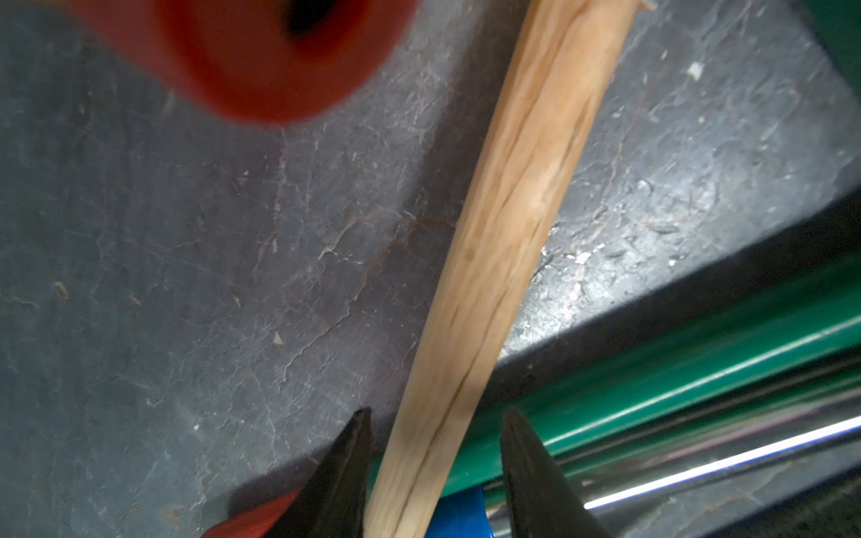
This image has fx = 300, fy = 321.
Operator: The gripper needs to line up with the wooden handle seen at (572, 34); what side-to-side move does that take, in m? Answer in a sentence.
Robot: Laterally, the wooden handle lies away from the gripper tips by 0.033 meters right.
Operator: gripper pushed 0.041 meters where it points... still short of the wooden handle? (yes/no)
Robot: no
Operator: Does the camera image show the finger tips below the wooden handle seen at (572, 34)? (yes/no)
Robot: Yes.
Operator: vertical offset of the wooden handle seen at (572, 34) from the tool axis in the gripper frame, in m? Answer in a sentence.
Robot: In the gripper's frame, the vertical correction needed to align with the wooden handle seen at (572, 34) is 0.101 meters up.
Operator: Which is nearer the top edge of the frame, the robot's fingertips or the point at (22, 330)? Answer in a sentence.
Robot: The point at (22, 330) is closer to the top edge than the robot's fingertips.
